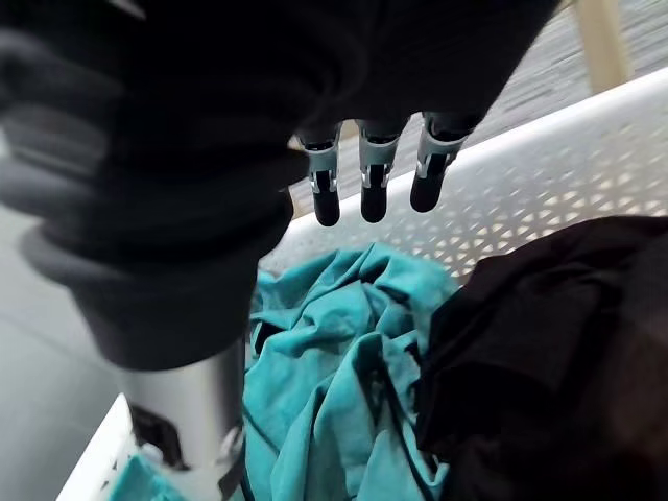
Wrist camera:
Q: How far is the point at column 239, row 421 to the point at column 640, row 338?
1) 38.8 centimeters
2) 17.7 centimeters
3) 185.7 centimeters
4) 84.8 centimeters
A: 2
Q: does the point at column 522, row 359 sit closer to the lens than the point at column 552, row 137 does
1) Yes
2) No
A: 1
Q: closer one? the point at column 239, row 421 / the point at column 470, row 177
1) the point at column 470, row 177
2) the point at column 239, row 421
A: 2
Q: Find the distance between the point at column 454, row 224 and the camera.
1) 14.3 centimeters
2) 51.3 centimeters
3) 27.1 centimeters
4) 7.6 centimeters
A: 3
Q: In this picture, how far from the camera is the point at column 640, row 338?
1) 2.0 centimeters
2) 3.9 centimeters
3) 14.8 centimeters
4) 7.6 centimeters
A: 3
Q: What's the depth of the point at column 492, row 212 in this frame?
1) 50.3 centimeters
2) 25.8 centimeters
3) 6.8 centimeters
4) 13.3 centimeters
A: 2
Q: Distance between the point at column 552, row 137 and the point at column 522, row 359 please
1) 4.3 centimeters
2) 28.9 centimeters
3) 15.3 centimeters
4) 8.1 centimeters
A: 3
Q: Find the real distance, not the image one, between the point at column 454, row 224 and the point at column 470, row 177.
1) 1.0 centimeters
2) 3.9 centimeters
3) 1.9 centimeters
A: 2
